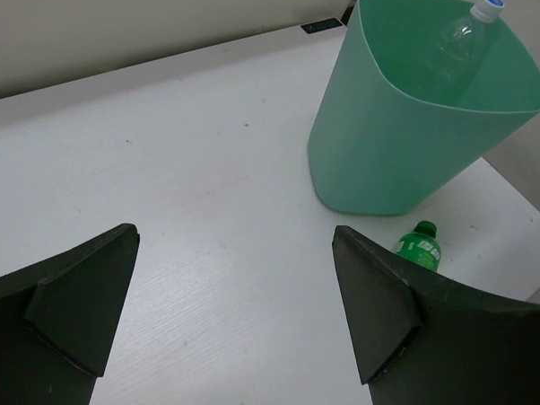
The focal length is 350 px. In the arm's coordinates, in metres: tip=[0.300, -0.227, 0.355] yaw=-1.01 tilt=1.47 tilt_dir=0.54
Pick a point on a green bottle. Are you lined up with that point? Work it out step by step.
Green bottle: at (417, 247)
Spot straight below the gripper: (193, 358)
Error right in the picture ≈ 0.293 m
Error up in the picture ≈ 0.138 m
Picture right, in the arm's axes = (cos(yaw), sin(yaw)) = (cos(-1.01), sin(-1.01)) = (0.532, -0.847)
Picture up, in the arm's axes = (-sin(yaw), cos(yaw)) = (0.847, 0.532)
Move = error right × picture right + error up × picture up = 0.293 × (0.532, -0.847) + 0.138 × (0.847, 0.532) = (0.273, -0.175) m
New position = tip + move = (0.300, -0.227) + (0.273, -0.175) = (0.573, -0.402) m
Distance to move = √(0.273² + (-0.175)²) = 0.324 m
Lined up (within 0.02 m)? 0.324 ≥ 0.02, so no
